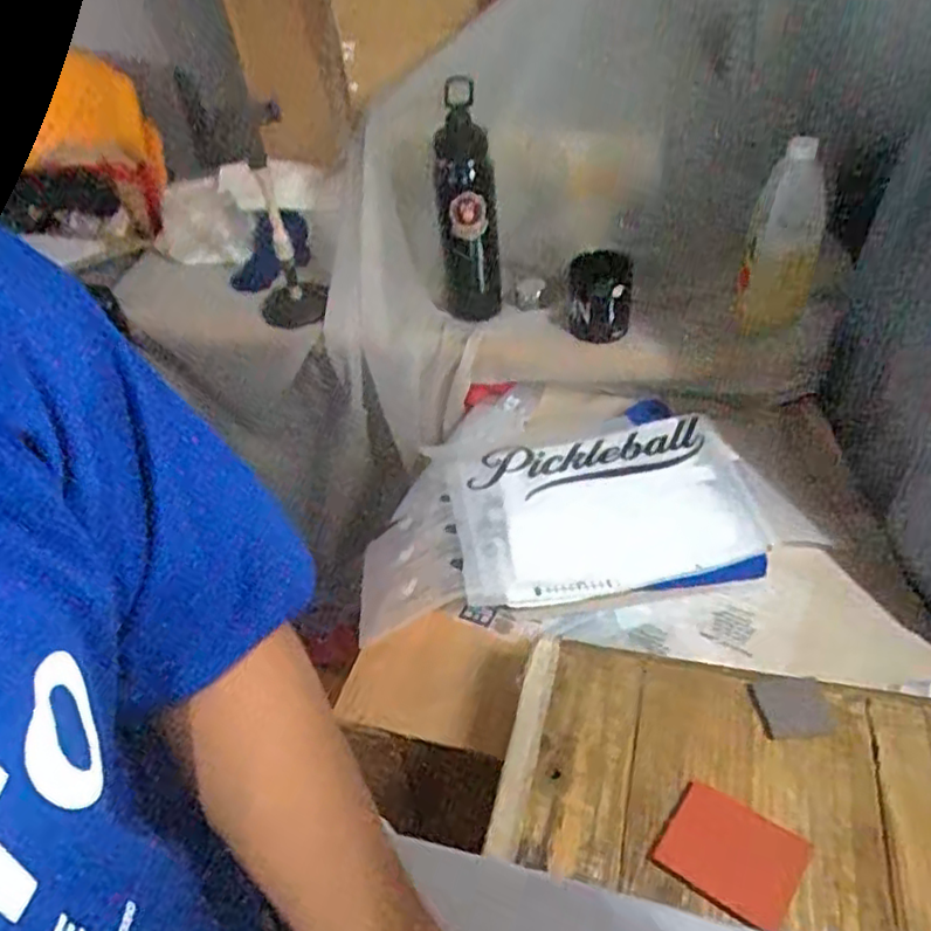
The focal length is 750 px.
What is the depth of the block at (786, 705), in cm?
63.7
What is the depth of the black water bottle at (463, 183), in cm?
99.0
